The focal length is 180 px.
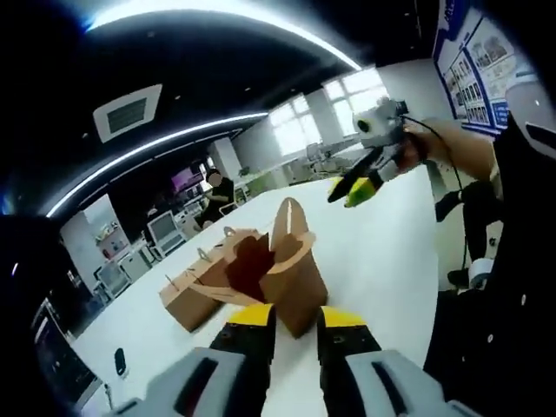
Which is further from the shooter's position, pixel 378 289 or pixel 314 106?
pixel 314 106

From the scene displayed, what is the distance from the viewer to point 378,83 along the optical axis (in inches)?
117.04

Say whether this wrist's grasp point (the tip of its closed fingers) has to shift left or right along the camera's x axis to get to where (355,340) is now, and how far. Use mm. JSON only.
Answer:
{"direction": "right", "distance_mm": 33}

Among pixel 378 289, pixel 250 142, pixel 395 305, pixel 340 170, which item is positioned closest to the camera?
pixel 395 305

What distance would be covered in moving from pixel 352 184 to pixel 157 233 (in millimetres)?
2605

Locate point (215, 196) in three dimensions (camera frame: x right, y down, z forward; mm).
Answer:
(-1077, -366, 2411)

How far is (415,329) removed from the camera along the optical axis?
0.524 ft

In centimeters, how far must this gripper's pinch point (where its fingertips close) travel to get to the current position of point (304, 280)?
11.5

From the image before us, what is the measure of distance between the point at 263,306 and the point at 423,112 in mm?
4594

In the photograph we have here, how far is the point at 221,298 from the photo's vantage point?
0.171m

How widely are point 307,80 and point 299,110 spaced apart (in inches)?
40.87

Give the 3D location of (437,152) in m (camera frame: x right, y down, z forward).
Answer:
(0.274, -0.132, 0.245)

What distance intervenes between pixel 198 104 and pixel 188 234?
2.351 metres

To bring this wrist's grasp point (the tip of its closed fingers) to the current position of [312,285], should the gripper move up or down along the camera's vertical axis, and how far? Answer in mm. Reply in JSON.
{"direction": "down", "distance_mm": 38}

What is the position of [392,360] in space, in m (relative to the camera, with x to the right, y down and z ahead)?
(0.039, 0.053, 0.048)

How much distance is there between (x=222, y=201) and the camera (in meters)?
2.437

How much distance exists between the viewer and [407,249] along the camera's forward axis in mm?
293

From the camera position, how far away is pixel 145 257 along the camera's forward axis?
240.1 centimetres

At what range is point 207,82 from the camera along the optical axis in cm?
197.9

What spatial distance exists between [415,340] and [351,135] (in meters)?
4.679

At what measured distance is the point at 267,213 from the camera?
85.7cm

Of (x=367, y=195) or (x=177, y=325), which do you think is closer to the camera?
(x=367, y=195)

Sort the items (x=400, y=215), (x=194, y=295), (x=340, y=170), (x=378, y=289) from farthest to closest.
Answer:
(x=340, y=170)
(x=400, y=215)
(x=194, y=295)
(x=378, y=289)

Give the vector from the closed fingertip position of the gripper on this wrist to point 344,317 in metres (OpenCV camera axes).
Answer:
(0.033, 0.004, -0.032)

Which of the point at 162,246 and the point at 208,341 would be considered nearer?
the point at 208,341

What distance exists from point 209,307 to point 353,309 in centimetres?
28.7

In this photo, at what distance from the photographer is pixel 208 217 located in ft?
8.088
